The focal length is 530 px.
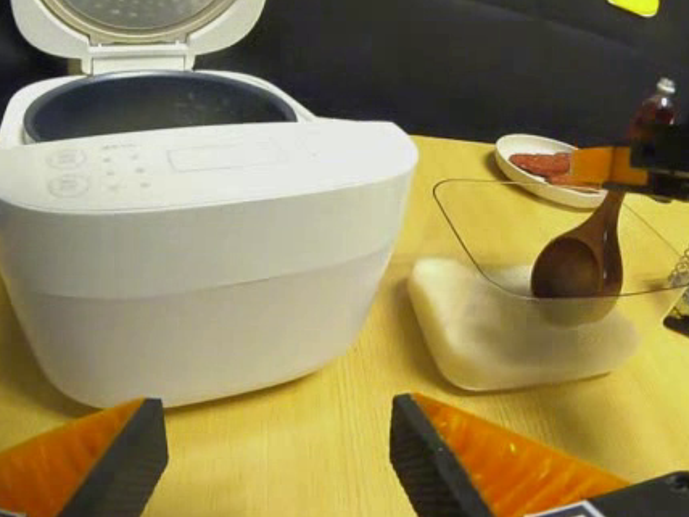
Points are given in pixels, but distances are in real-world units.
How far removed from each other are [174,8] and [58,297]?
333mm

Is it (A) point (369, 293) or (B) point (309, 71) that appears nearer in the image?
(A) point (369, 293)

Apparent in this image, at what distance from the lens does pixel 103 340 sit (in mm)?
238

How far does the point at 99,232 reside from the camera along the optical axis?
0.639ft

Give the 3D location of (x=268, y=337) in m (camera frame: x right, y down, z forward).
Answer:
(-0.042, 0.051, 0.287)

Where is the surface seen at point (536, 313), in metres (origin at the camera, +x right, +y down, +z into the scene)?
(0.126, 0.044, 0.322)

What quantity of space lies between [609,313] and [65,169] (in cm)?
35.1

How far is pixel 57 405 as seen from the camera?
0.29 meters

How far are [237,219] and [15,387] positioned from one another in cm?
22.0

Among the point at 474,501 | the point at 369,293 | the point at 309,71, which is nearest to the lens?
the point at 474,501

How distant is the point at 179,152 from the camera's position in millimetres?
221

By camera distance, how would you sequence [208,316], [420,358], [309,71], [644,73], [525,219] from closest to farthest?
[208,316], [420,358], [525,219], [309,71], [644,73]

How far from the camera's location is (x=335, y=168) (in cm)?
24.6

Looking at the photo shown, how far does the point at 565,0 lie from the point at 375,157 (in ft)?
2.52

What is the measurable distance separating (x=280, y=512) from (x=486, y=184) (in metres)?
0.56

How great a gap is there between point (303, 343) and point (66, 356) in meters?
0.14

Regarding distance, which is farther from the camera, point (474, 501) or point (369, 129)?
point (369, 129)

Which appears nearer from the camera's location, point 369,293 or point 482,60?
point 369,293

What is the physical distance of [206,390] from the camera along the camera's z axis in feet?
0.98

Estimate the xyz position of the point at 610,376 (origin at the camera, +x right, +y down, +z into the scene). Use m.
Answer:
(0.238, 0.126, 0.407)

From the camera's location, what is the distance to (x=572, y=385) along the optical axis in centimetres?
39.4

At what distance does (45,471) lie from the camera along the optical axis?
10.1 cm

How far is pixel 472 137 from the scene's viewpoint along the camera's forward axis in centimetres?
89.4
